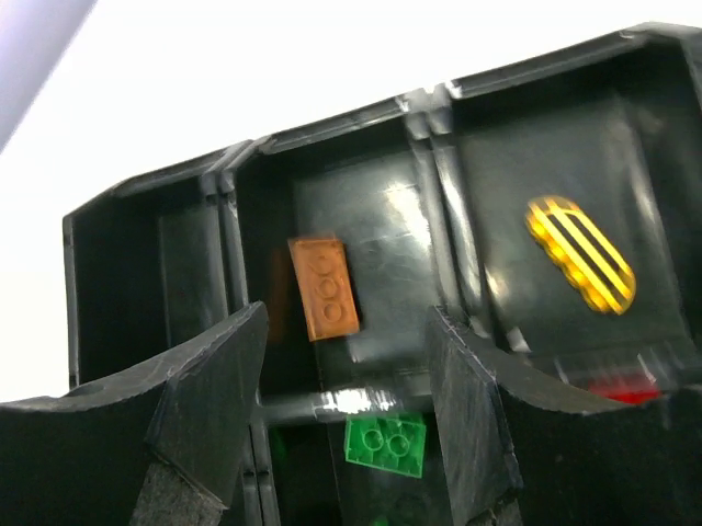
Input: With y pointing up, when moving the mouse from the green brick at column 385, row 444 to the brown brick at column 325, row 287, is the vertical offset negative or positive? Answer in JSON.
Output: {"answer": "positive"}
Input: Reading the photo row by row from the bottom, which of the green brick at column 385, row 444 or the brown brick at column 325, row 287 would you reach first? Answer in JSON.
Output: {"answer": "the green brick"}
